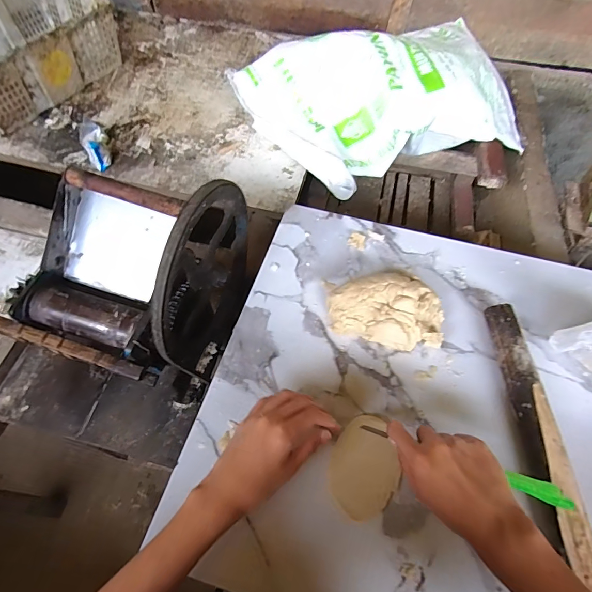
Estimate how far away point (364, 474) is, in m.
0.399
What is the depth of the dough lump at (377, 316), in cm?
48.1
